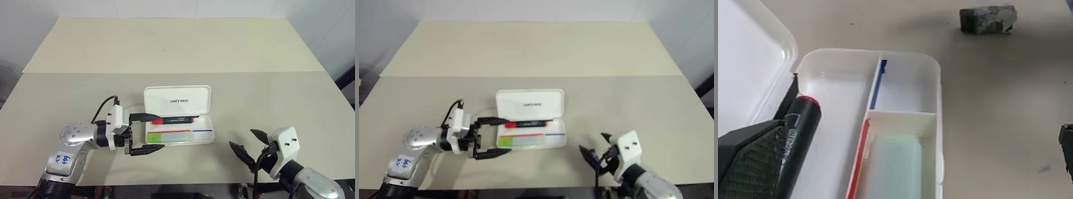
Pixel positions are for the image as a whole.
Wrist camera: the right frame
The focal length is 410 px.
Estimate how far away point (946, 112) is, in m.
0.226
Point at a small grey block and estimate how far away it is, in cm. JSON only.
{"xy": [986, 19], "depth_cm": 28.8}
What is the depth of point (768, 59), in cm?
22.6
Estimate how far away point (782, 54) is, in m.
0.239
